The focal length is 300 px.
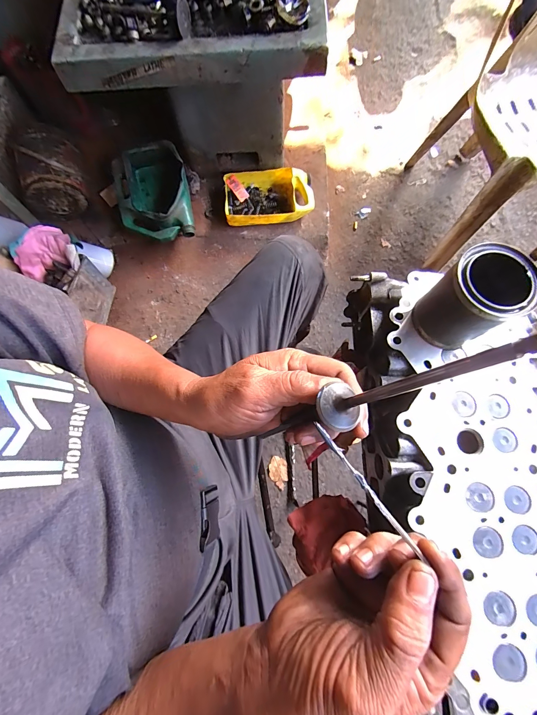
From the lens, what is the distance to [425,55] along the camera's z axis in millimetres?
1351

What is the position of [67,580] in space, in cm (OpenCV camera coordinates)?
(-13.1, 14.6, 19.8)

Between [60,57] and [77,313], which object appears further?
[60,57]

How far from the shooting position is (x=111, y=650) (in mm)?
205

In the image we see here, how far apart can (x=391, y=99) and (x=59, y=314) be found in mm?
1613

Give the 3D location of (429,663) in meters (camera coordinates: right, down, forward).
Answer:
(0.082, 0.156, 0.154)

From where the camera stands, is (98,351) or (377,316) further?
(377,316)

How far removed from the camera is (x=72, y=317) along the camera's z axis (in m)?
0.317

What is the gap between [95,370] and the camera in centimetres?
30.3

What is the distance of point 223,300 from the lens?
458 millimetres

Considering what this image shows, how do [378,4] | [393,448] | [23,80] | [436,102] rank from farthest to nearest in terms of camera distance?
[378,4] > [436,102] > [23,80] > [393,448]

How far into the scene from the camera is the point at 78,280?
2.265 feet

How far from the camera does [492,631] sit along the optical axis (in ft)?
1.000

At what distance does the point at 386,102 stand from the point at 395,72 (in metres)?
0.177

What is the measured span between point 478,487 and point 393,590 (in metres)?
0.264

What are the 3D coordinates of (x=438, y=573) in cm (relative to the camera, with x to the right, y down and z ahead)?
(8.4, 10.7, 15.0)

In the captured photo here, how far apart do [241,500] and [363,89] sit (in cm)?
165.2

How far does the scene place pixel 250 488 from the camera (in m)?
0.435

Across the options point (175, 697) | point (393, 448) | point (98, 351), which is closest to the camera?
point (175, 697)

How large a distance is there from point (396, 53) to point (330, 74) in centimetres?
37.1

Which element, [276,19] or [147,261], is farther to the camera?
[147,261]

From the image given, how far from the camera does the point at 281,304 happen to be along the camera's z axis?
0.452 metres

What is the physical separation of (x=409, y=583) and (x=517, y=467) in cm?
29.8
